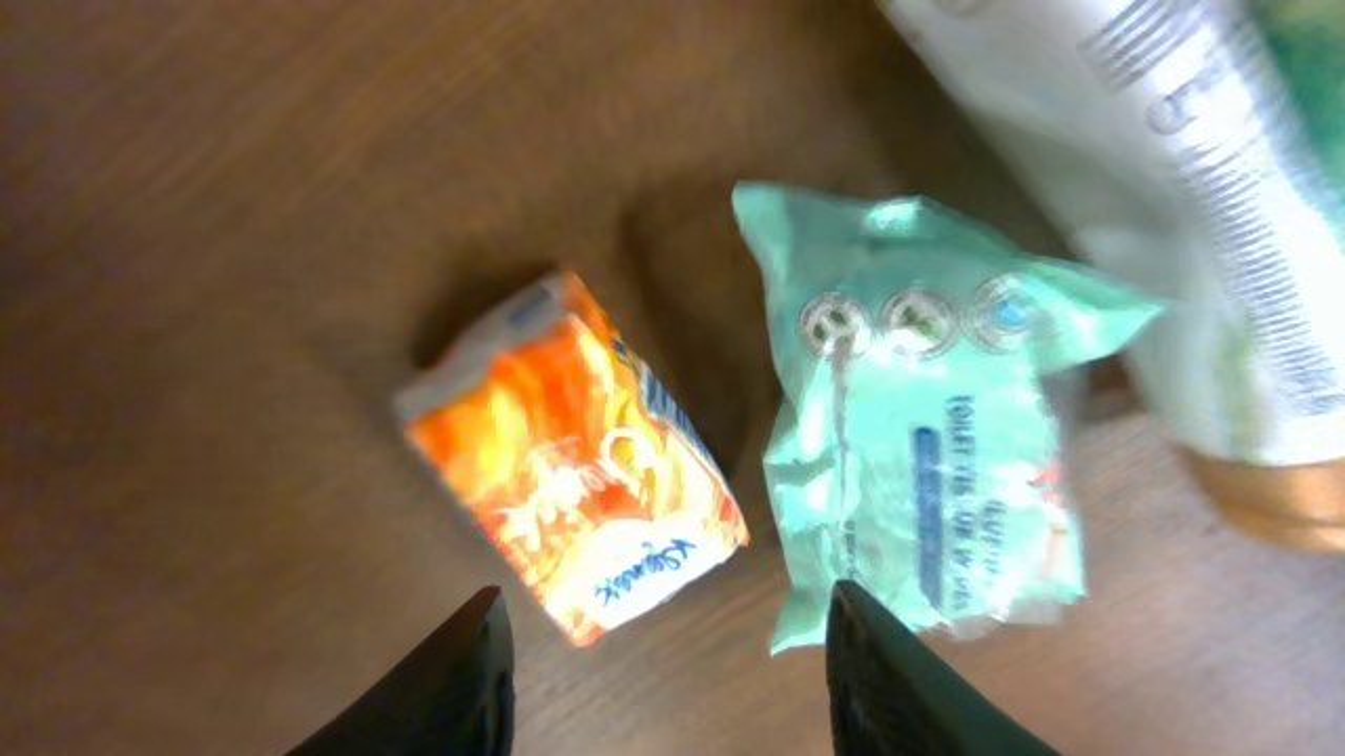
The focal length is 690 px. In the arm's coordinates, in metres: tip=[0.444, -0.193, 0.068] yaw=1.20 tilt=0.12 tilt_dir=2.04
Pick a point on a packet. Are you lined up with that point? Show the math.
Packet: at (549, 429)
Going straight down, the gripper lands at: (646, 447)
Gap right in the image ≈ -0.020 m
Gap up in the image ≈ 0.005 m
Image right, in the arm's axes = (cos(yaw), sin(yaw)) = (cos(1.20), sin(1.20)) = (0.362, 0.932)
Image up, in the arm's axes = (-sin(yaw), cos(yaw)) = (-0.932, 0.362)
Move = gap right * image right + gap up * image up = -0.020 * (0.362, 0.932) + 0.005 * (-0.932, 0.362) = (-0.012, -0.017) m
New position = tip + move = (0.444, -0.193) + (-0.012, -0.017) = (0.432, -0.210) m
Distance to move = sqrt((-0.012)^2 + (-0.017)^2) = 0.021 m
Lined up (within 0.02 m)? 0.021 >= 0.02, so no
